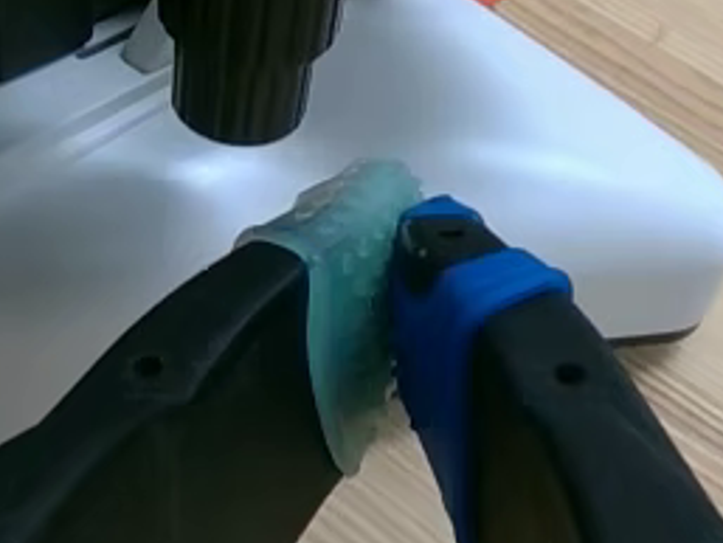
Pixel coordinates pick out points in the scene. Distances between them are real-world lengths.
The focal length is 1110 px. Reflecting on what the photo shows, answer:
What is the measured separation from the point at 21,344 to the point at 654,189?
13.9cm

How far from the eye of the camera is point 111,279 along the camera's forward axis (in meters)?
0.194

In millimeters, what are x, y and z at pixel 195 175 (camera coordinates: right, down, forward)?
(-30, -18, 206)

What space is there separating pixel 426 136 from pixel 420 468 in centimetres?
7.2

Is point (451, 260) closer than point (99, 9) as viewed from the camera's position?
Yes

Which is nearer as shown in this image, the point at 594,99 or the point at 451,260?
the point at 451,260

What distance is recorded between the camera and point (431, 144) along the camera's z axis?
0.231 meters

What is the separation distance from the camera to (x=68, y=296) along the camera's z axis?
19.1 centimetres

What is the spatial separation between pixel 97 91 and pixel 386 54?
2.69 inches

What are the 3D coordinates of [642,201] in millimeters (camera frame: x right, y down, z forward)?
(64, -16, 245)

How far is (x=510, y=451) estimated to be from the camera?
9.1cm

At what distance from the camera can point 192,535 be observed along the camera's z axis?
9.2 cm

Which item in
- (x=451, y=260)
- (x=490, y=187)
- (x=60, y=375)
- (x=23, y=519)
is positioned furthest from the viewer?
(x=490, y=187)

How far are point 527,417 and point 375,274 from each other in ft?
0.127

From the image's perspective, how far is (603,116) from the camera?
0.845ft

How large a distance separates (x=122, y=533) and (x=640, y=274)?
0.185 metres

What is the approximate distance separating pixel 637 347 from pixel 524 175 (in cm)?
6.6

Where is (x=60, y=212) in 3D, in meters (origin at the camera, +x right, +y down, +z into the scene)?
(-0.050, -0.010, 0.191)

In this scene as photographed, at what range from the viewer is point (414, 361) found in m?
0.116

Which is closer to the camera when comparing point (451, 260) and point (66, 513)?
point (66, 513)

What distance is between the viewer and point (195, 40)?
16.4cm

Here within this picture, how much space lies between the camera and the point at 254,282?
0.104 metres

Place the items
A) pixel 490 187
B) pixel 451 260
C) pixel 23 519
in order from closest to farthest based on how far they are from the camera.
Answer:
pixel 23 519 → pixel 451 260 → pixel 490 187
